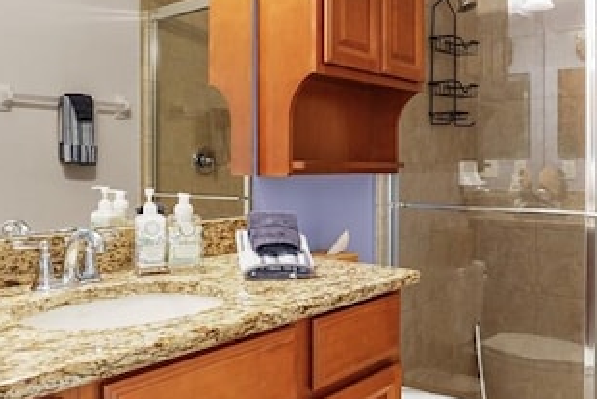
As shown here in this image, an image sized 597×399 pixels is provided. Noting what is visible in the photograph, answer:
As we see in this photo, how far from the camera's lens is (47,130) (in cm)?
134

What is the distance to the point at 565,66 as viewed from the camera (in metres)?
2.31

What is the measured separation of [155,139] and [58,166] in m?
0.26

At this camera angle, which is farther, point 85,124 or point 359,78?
point 359,78

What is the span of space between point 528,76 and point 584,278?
0.78m

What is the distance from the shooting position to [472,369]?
8.52 ft

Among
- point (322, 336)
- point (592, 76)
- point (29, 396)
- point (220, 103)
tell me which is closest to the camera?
point (29, 396)

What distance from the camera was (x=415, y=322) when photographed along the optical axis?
8.25ft

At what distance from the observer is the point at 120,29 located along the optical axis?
4.81 feet

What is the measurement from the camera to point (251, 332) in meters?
1.07

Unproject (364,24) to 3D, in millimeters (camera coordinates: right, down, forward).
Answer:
(190, -503, 1753)

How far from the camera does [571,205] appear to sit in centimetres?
224

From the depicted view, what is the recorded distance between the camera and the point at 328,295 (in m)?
1.25

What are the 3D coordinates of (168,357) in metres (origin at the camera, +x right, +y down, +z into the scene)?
(-0.19, 0.23, 0.93)

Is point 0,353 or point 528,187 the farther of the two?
point 528,187

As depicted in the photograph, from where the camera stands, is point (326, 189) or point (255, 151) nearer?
point (255, 151)

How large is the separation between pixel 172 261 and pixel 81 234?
0.80 ft

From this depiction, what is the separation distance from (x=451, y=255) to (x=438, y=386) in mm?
537

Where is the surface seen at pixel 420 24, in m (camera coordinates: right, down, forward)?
(0.40, -0.57, 2.00)

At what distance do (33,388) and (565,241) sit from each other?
2061mm

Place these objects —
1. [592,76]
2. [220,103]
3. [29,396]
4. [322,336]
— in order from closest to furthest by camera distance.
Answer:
[29,396], [322,336], [220,103], [592,76]

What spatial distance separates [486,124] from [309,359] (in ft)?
5.06

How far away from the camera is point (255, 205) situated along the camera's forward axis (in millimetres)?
1876
